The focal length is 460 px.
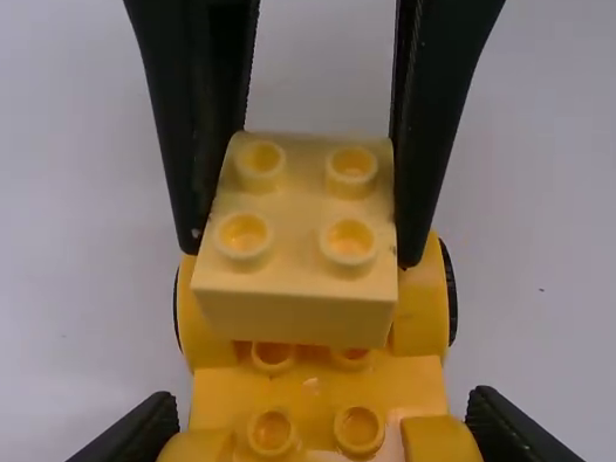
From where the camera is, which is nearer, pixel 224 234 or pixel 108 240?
pixel 224 234

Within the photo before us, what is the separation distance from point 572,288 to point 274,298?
9.6 cm

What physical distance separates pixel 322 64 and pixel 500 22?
0.086 m

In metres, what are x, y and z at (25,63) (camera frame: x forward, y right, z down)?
(0.196, -0.118, -0.070)

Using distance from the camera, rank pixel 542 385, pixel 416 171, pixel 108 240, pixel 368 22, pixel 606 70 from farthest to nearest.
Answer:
pixel 368 22 → pixel 606 70 → pixel 108 240 → pixel 542 385 → pixel 416 171

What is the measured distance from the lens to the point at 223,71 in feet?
0.311

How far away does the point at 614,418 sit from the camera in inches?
4.08

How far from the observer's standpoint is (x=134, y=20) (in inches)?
2.62

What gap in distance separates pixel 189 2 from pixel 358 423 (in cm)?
7.5

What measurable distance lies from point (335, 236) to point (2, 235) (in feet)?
0.389

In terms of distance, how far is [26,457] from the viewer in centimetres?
10.3

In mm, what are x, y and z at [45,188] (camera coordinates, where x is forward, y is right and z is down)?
(153, -87, -14)

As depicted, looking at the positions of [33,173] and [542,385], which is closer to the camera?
[542,385]

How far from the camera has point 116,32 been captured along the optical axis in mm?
208

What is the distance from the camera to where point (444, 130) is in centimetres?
6.9

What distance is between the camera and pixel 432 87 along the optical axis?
0.067 m

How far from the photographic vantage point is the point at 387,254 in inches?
2.89

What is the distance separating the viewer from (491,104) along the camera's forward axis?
173mm

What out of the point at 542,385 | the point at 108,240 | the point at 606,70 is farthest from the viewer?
the point at 606,70

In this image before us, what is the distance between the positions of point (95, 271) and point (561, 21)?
0.219 meters

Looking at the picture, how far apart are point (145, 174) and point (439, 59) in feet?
0.380

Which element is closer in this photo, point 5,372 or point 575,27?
point 5,372

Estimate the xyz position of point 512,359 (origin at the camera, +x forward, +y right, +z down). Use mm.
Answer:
(113, 52, 33)
